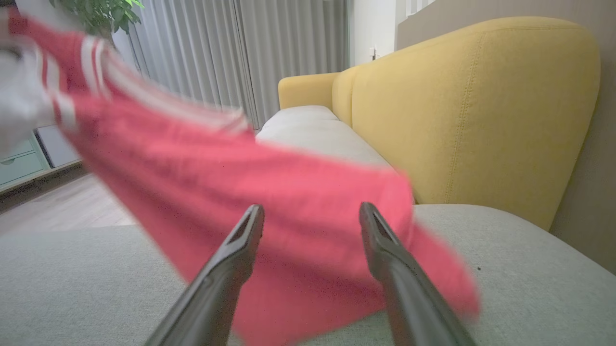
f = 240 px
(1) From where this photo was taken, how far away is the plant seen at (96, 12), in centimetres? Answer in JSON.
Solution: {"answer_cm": 239.0}
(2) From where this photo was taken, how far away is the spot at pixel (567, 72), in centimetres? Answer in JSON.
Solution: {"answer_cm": 40.9}
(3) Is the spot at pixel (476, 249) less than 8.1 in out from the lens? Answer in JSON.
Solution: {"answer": false}
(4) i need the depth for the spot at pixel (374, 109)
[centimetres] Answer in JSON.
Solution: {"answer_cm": 99.7}
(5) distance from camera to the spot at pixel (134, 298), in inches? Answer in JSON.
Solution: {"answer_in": 9.5}
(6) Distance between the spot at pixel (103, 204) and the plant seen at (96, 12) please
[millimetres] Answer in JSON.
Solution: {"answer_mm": 2432}
